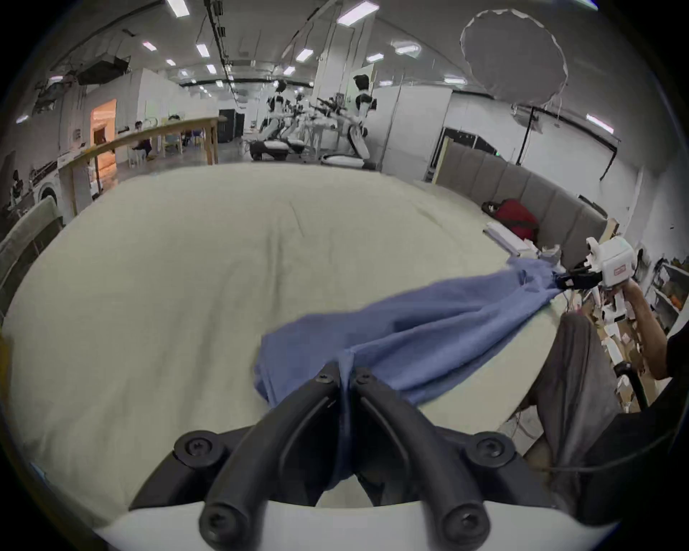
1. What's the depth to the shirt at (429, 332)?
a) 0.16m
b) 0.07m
a)
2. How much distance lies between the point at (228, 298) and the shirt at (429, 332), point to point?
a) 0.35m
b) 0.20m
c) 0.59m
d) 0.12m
b)
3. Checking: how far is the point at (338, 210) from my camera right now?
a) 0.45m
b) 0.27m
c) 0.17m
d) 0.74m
a)
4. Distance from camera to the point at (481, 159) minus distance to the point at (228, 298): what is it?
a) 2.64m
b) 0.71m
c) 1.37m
b)
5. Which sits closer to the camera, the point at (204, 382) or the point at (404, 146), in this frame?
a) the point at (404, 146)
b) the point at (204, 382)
b)
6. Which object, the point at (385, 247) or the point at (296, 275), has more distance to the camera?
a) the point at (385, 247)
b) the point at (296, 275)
a)
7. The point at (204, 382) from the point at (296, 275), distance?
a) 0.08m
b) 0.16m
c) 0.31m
b)
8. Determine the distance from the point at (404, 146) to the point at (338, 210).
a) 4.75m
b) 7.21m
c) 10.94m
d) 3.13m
d)
